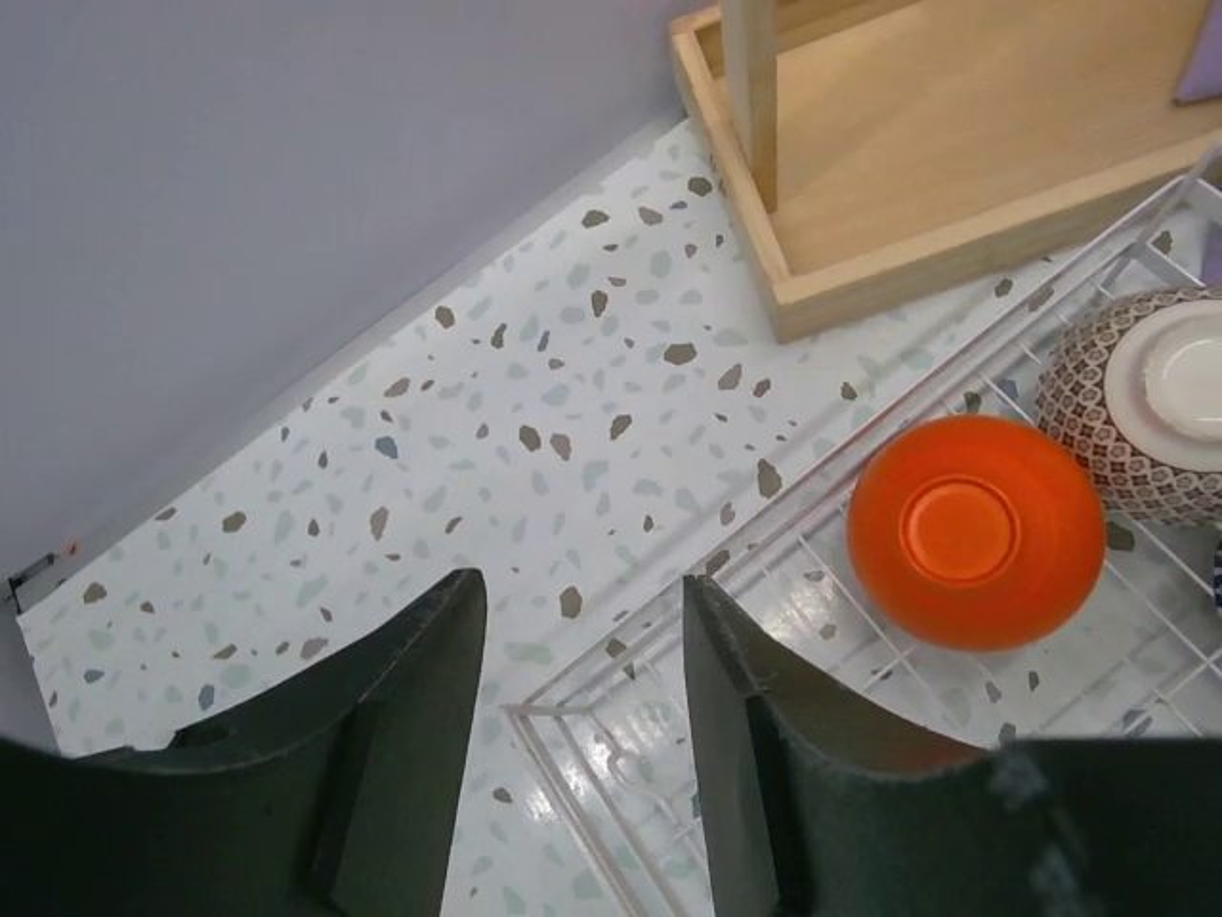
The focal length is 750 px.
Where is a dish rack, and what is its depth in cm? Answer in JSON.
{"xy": [1131, 667], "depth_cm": 38.0}
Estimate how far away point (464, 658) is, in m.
0.128
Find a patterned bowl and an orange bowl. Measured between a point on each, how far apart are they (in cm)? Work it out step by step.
Patterned bowl: pixel (1131, 386), depth ~ 31.8 cm
Orange bowl: pixel (978, 530), depth ~ 30.5 cm
Gap across the image ~ 9.5 cm
Depth gap = 31.8 - 30.5 = 1.3 cm
Total distance = sqrt(gap across the image**2 + depth gap**2) = sqrt(9.5**2 + 1.3**2) = 9.6 cm
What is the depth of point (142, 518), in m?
0.543
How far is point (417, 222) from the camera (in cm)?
51.7
